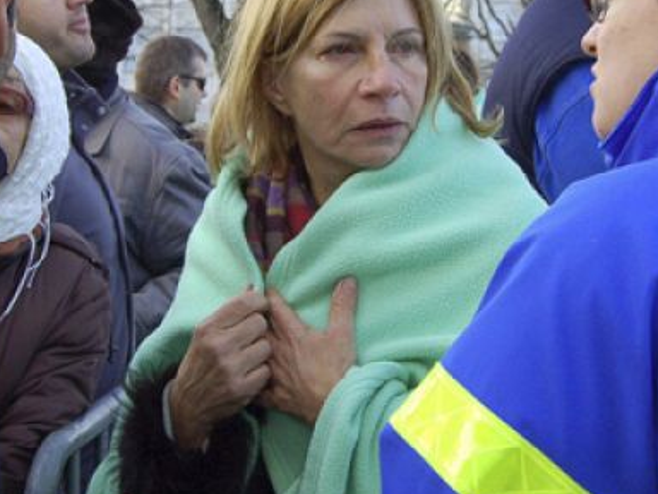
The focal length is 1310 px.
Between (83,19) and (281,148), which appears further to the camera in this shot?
(83,19)

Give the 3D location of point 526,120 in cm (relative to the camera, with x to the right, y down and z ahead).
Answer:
(46, -29, 303)

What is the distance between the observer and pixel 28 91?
9.54 feet

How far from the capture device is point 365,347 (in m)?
2.22

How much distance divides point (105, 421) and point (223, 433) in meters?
0.38

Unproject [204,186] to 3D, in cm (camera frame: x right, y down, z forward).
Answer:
(-40, -20, 435)

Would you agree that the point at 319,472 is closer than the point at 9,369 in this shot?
Yes

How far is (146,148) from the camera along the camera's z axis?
168 inches

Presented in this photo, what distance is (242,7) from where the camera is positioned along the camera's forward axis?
8.46ft

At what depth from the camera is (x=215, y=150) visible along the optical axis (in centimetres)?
258

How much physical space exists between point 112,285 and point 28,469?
981 mm

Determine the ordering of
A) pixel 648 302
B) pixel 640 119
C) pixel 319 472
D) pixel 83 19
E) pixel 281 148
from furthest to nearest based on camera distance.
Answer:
pixel 83 19 > pixel 281 148 > pixel 319 472 > pixel 640 119 > pixel 648 302

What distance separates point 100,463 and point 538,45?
132 cm

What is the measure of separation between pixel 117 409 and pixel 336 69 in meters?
0.78

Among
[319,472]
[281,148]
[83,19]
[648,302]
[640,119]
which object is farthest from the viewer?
[83,19]

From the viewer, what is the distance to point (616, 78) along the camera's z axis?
1.57 m

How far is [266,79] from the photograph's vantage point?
2.46m

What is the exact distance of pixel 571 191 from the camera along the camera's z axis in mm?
1371

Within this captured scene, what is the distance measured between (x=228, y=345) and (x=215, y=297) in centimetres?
18

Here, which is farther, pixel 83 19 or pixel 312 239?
pixel 83 19

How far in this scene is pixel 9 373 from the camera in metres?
2.58

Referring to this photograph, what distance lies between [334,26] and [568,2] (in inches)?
30.8

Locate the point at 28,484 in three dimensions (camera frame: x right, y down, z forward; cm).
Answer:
(-53, 42, 238)
